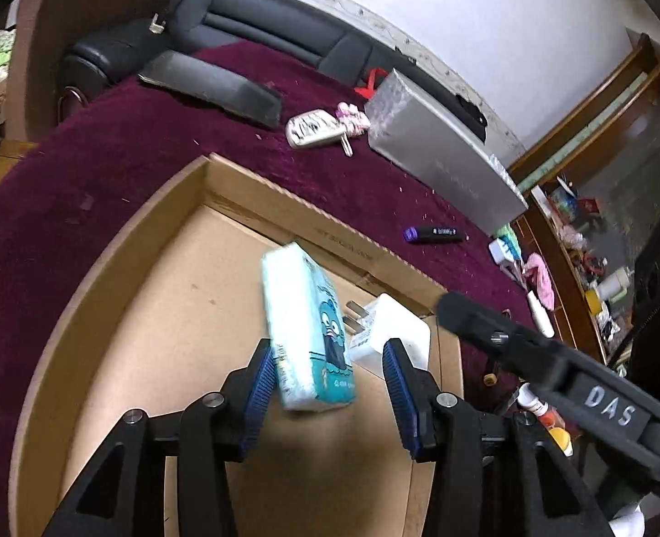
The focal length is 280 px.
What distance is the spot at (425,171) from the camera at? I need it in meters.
0.367
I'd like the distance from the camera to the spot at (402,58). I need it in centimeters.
107.5
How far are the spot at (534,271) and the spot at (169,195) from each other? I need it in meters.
0.626
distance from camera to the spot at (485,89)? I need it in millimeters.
1216
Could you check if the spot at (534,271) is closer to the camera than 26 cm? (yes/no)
No
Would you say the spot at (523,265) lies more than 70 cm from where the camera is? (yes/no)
No
